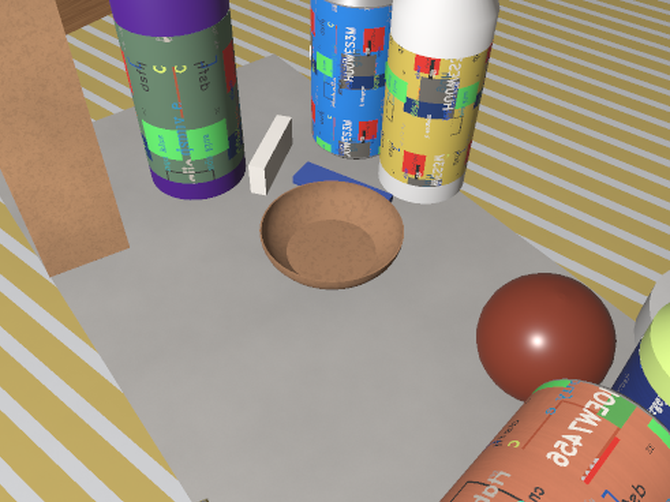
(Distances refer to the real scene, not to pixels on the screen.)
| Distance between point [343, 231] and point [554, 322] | 0.160 m |
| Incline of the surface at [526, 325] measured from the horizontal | 38 degrees |
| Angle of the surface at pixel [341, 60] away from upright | 0 degrees |
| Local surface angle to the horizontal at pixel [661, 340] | 55 degrees |
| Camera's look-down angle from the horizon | 46 degrees |
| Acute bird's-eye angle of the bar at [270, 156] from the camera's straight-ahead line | 14 degrees |
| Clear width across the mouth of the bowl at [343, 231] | 0.085 m |
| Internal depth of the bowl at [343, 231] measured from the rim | 0.020 m |
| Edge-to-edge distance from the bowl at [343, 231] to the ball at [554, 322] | 0.061 m |
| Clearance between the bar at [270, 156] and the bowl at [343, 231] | 0.031 m |
